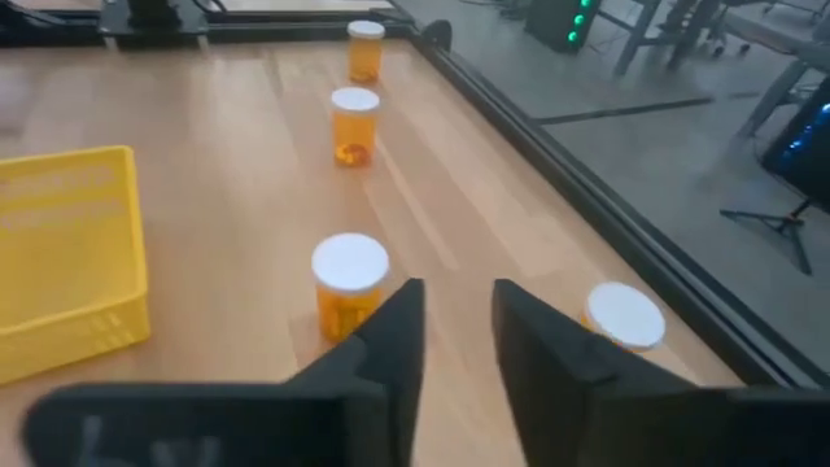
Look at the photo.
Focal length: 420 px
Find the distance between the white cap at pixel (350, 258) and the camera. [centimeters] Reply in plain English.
The estimated depth of the white cap at pixel (350, 258) from the camera is 24.1cm.
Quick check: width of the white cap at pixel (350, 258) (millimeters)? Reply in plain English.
From the image, the width of the white cap at pixel (350, 258) is estimated at 43mm.
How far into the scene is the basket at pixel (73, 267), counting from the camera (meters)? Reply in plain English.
The camera is separated from the basket at pixel (73, 267) by 0.288m.
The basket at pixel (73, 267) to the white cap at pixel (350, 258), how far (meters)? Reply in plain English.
The distance separating the basket at pixel (73, 267) and the white cap at pixel (350, 258) is roughly 0.204m.
